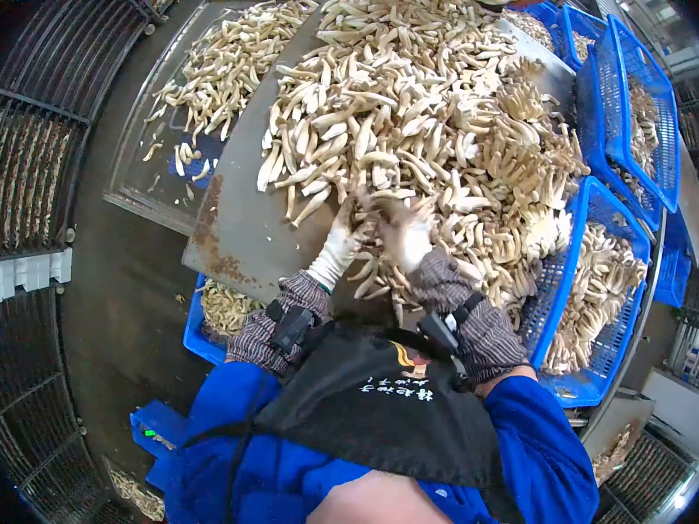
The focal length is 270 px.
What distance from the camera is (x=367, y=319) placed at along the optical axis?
23.34 inches

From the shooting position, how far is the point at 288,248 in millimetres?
588

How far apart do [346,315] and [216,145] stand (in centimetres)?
63.5

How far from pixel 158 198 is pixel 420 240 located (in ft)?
3.023

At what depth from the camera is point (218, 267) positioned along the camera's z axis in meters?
0.582

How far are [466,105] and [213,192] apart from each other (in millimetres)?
622

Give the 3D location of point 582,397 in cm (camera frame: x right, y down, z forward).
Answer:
(68.1, 40.0, 47.9)

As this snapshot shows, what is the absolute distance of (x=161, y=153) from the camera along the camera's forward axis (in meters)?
0.762

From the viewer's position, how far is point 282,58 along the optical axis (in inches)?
21.56

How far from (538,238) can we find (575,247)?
95 mm

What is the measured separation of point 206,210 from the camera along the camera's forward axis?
1.846 feet

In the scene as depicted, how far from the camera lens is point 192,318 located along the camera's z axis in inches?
43.37

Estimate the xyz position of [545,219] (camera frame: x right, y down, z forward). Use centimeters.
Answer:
(42.9, -9.3, 46.7)

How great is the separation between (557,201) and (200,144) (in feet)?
3.252

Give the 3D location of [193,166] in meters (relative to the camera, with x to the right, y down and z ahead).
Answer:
(-0.543, -0.330, 0.771)

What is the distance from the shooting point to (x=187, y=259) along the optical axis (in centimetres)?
57.8

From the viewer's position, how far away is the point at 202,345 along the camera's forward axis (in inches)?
46.79
